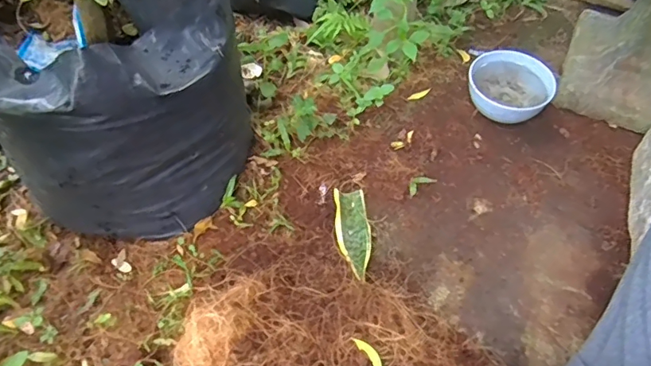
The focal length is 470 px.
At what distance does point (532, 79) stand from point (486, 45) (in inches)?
7.69

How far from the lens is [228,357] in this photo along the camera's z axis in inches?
21.44

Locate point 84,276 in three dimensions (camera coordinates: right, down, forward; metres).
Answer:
(-0.338, 0.131, 0.690)

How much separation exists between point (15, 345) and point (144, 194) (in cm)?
25.1

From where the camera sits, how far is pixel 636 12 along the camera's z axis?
2.623ft

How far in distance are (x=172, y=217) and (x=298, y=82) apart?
389 millimetres

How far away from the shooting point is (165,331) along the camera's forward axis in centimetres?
63.9

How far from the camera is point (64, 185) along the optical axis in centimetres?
61.2

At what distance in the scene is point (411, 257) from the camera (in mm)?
693

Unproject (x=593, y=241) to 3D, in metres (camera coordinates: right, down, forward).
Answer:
(0.413, 0.090, 0.710)

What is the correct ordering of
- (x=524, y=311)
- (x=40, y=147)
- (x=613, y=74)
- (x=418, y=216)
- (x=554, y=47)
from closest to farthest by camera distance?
(x=40, y=147) < (x=524, y=311) < (x=418, y=216) < (x=613, y=74) < (x=554, y=47)

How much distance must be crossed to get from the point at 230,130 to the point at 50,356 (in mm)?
373

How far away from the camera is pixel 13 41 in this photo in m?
0.644

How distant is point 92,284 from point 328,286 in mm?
334

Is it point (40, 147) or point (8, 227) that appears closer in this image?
point (40, 147)

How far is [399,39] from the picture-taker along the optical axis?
2.726 feet

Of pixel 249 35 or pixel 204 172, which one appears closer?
pixel 204 172

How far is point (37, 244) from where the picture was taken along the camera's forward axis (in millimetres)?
724

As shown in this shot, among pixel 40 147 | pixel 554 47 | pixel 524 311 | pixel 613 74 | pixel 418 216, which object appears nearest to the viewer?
pixel 40 147

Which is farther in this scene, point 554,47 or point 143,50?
point 554,47

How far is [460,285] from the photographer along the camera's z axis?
2.211 feet

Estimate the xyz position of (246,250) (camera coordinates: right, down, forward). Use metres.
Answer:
(-0.115, 0.099, 0.707)

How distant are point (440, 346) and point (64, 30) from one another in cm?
66.2
